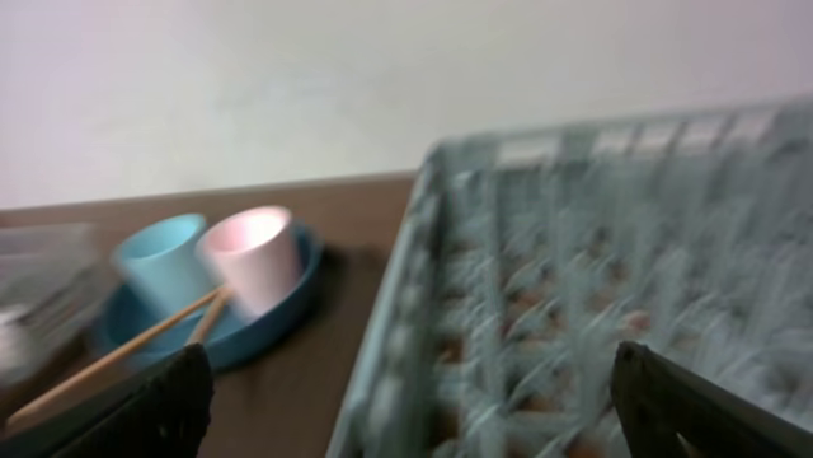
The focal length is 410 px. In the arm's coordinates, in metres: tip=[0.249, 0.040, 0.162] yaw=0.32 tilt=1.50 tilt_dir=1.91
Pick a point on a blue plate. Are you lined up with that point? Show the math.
Blue plate: at (238, 339)
Going straight down, the gripper lands: below the image
Gap right in the image ~ -0.155 m
Gap up in the image ~ 0.166 m
Image right, in the arm's axes = (cos(yaw), sin(yaw)) = (cos(0.32), sin(0.32)) = (0.949, 0.315)
Image up, in the arm's axes = (-sin(yaw), cos(yaw)) = (-0.315, 0.949)
Move = gap right * image right + gap up * image up = -0.155 * (0.949, 0.315) + 0.166 * (-0.315, 0.949) = (-0.199, 0.109) m
Goal = tip + move = (0.249, 0.040) + (-0.199, 0.109) = (0.050, 0.149) m
Distance to move = sqrt((-0.199)**2 + 0.109**2) = 0.227 m
Lined up (within 0.02 m)? 0.227 >= 0.02, so no
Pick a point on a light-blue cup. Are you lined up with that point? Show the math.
Light-blue cup: at (156, 262)
Going straight down, the gripper lands: below the image
Gap right in the image ~ -0.232 m
Gap up in the image ~ 0.224 m
Image right, in the arm's axes = (cos(yaw), sin(yaw)) = (cos(0.32), sin(0.32)) = (0.949, 0.315)
Image up, in the arm's axes = (-sin(yaw), cos(yaw)) = (-0.315, 0.949)
Move = gap right * image right + gap up * image up = -0.232 * (0.949, 0.315) + 0.224 * (-0.315, 0.949) = (-0.291, 0.139) m
Goal = tip + move = (0.249, 0.040) + (-0.291, 0.139) = (-0.042, 0.179) m
Distance to move = sqrt((-0.291)**2 + 0.139**2) = 0.322 m
Lined up (within 0.02 m)? 0.322 >= 0.02, so no
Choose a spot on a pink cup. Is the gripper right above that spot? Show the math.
Pink cup: at (261, 260)
Going straight down, the gripper lands: below the image
Gap right in the image ~ -0.137 m
Gap up in the image ~ 0.215 m
Image right, in the arm's axes = (cos(yaw), sin(yaw)) = (cos(0.32), sin(0.32)) = (0.949, 0.315)
Image up, in the arm's axes = (-sin(yaw), cos(yaw)) = (-0.315, 0.949)
Move = gap right * image right + gap up * image up = -0.137 * (0.949, 0.315) + 0.215 * (-0.315, 0.949) = (-0.198, 0.161) m
Goal = tip + move = (0.249, 0.040) + (-0.198, 0.161) = (0.051, 0.201) m
Distance to move = sqrt((-0.198)**2 + 0.161**2) = 0.255 m
Lined up (within 0.02 m)? 0.255 >= 0.02, so no
